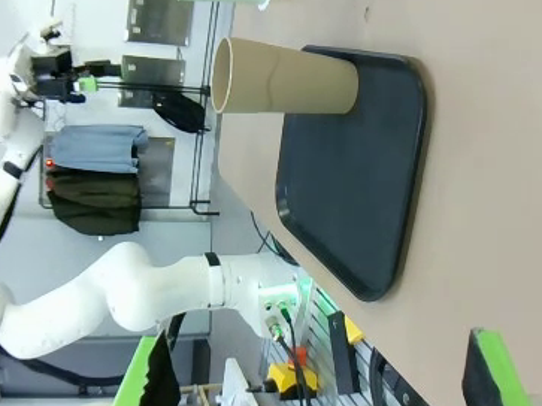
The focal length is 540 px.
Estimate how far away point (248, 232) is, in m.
3.82
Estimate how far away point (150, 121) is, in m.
4.29
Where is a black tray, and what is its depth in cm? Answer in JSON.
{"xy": [347, 172], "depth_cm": 64.5}
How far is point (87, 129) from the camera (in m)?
4.01
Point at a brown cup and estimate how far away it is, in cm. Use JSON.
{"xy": [257, 76], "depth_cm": 55.9}
